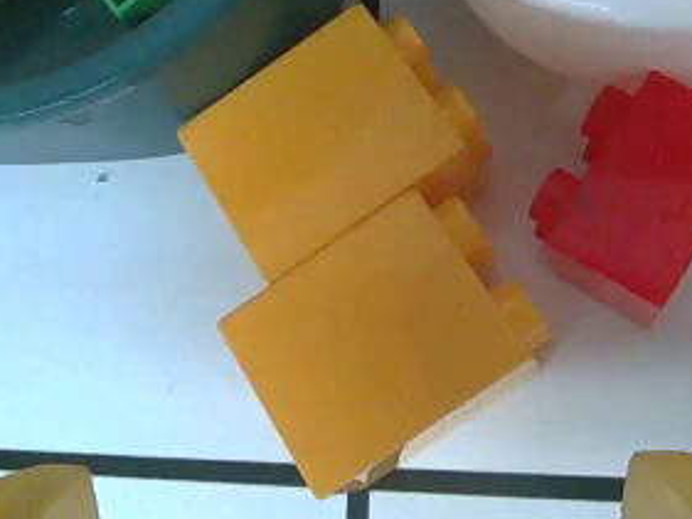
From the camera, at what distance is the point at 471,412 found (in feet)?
0.526

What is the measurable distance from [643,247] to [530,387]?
4.0 centimetres

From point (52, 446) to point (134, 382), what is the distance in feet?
0.067

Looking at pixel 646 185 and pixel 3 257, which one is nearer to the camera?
pixel 646 185

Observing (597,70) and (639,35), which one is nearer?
(639,35)

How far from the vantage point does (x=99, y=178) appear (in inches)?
7.91

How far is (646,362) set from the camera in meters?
0.170

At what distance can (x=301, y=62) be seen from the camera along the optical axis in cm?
15.9

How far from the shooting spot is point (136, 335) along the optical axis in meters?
0.192

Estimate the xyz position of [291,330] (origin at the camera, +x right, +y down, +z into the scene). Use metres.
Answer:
(-0.008, 0.011, 0.153)

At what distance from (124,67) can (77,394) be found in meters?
0.086

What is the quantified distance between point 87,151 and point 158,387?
47mm

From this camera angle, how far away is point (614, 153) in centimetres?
14.7

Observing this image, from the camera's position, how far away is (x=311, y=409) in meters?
0.150

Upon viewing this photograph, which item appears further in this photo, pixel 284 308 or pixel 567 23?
pixel 284 308

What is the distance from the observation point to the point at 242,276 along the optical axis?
7.46 inches

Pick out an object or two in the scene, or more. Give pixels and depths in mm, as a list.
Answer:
- red brick (648, 195): 144 mm

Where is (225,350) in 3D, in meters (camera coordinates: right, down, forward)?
(-0.023, 0.017, 0.188)
